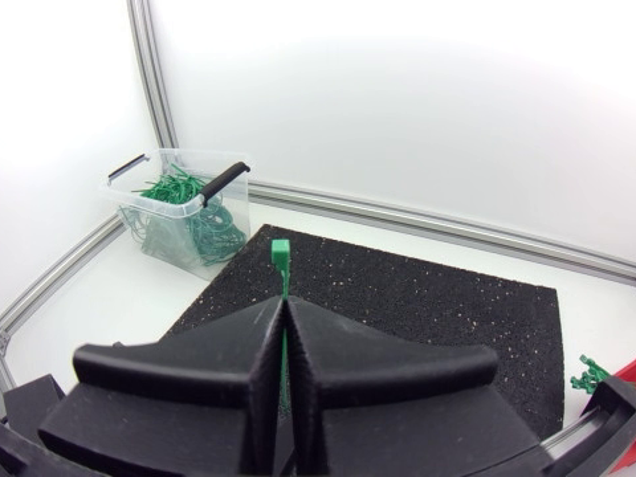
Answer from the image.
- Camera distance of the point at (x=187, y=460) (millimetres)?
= 26
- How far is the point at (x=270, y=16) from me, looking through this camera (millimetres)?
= 466
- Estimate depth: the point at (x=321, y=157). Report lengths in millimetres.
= 628
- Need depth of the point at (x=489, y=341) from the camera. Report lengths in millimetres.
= 373
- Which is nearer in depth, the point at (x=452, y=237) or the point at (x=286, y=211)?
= point at (x=452, y=237)
